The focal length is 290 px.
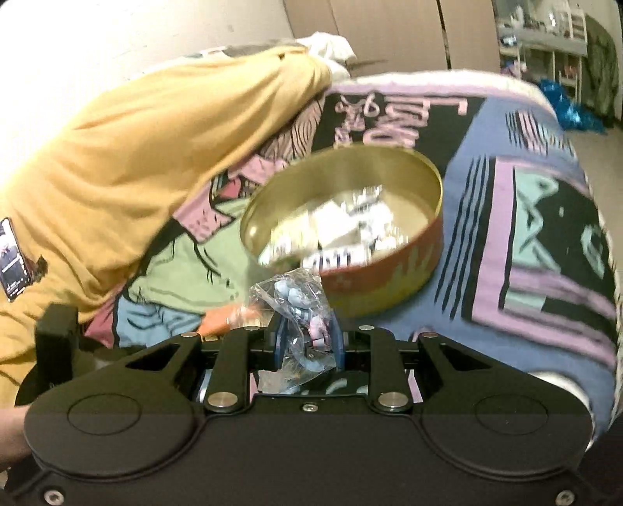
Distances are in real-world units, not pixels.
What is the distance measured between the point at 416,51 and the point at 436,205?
2.011 m

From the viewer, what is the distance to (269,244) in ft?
1.349

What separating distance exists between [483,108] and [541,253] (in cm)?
48.3

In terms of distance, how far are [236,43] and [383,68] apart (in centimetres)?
112.5

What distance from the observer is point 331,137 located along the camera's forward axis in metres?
0.666

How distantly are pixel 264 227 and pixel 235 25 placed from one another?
180.8cm

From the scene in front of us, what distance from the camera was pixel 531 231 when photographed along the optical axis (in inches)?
12.10

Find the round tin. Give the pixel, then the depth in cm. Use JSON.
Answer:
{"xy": [389, 272], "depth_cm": 28.1}

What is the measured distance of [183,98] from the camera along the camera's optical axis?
59.5 cm

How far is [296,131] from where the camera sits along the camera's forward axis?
0.741 metres

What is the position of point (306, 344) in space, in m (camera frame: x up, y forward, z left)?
(-0.044, 0.121, 0.001)

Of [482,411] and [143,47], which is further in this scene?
[143,47]

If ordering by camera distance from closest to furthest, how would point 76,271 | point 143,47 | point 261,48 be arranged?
point 76,271 < point 261,48 < point 143,47

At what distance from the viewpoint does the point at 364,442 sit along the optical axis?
4.4 centimetres

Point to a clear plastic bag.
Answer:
[300, 311]

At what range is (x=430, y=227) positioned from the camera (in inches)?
10.96

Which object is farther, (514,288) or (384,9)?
(384,9)

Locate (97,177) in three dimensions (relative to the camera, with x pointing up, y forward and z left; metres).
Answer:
(0.142, 0.492, 0.453)

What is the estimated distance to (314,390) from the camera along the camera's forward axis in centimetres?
26.7
